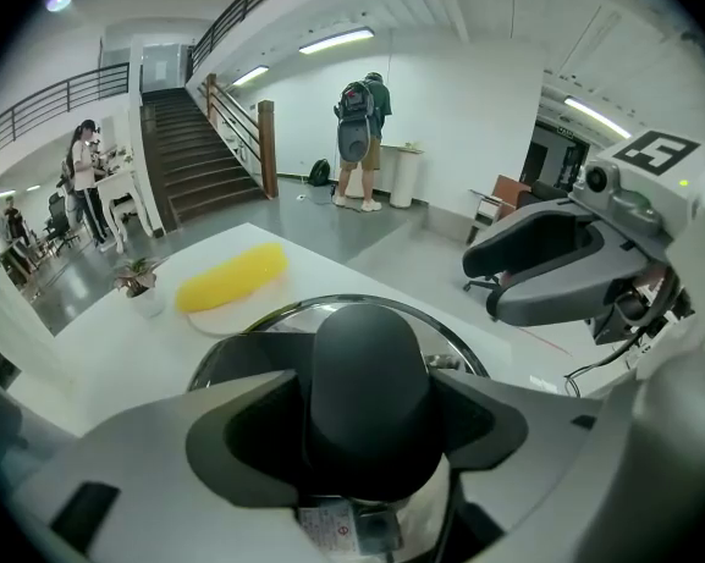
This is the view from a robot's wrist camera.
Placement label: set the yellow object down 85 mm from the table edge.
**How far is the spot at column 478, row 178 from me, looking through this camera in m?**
1.88 metres

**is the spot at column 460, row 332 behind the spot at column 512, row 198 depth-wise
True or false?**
false

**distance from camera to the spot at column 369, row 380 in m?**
0.09 metres

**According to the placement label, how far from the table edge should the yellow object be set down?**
85 mm

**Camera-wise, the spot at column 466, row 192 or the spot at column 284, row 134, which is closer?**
the spot at column 466, row 192

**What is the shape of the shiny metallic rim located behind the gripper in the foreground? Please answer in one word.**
Round

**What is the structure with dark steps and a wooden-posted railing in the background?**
A staircase

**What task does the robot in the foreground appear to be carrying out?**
Handling a round metallic object

